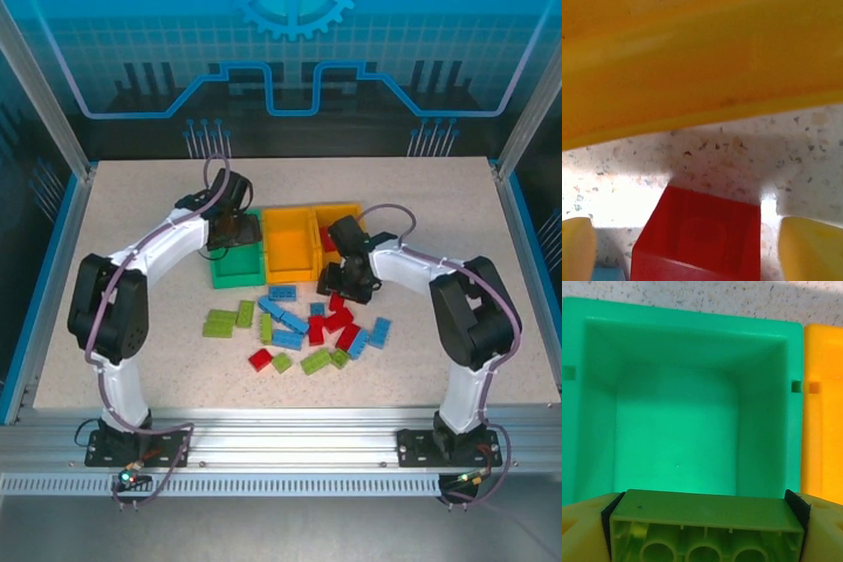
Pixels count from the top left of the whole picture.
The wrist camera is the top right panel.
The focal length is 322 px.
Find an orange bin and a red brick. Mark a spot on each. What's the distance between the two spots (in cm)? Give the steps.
Orange bin: pixel (688, 69), depth ≈ 5.4 cm
Red brick: pixel (700, 242), depth ≈ 8.5 cm
Offset in the image plane ≈ 4.2 cm
Depth offset = 8.5 - 5.4 = 3.1 cm
Straight-line distance = √(offset in the image plane² + depth offset²) = √(4.2² + 3.1²) = 5.2 cm
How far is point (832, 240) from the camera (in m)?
0.074
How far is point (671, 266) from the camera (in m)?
0.078
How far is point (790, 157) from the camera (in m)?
0.095
